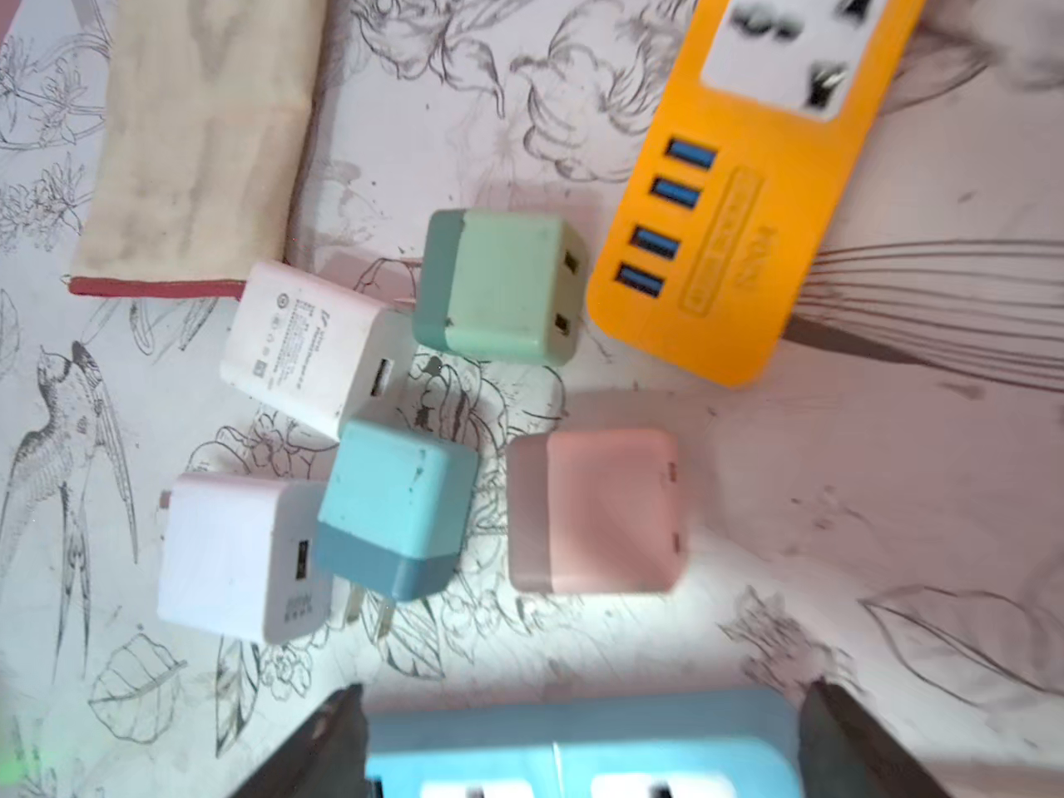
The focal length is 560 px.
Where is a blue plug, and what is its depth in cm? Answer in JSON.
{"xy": [394, 509], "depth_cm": 17.0}
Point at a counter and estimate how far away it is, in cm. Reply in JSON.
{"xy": [1011, 518], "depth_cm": 13.8}
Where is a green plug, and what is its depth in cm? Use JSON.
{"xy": [502, 284], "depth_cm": 16.5}
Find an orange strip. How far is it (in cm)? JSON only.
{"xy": [766, 147], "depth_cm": 13.3}
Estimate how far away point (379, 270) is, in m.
0.214
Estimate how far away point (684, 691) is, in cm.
16.1
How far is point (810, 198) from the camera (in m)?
0.130
